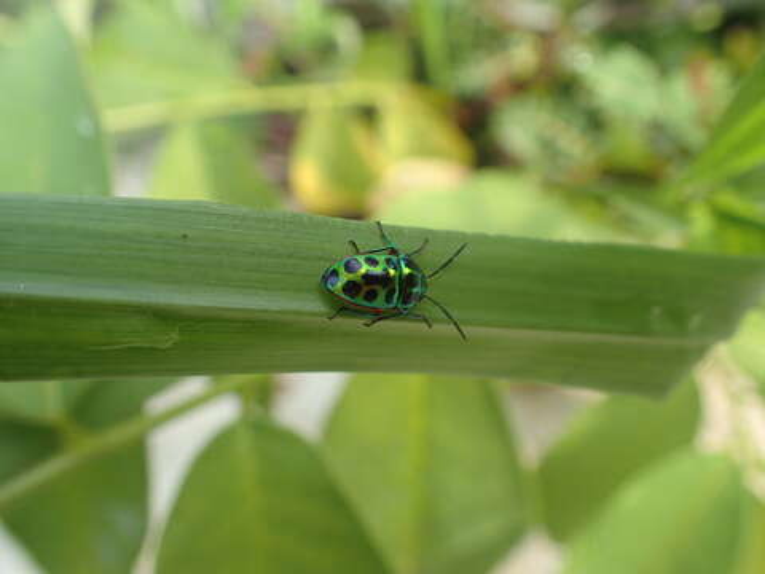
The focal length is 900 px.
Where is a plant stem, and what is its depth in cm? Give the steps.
Location: (244, 104)
Edges: (104, 120), (391, 88)
Span in pixels = √((391 − 104)² + (120 − 88)²) = 289 px
Actual span ≈ 6.3 cm
Distance from the camera = focal length × actual span ÷ span in pixels = 900 × 6.3 ÷ 289 = 19.6 cm
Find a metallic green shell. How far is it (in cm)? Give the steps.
Location: (376, 283)
Edges: (322, 278), (426, 286)
Span in pixels = √((426 − 322)² + (286 − 278)²) = 104 px
Actual span ≈ 1.2 cm
Distance from the camera = focal length × actual span ÷ span in pixels = 900 × 1.2 ÷ 104 = 10.4 cm
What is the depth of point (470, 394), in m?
0.138
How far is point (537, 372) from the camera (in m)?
0.105
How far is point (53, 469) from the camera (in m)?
0.121
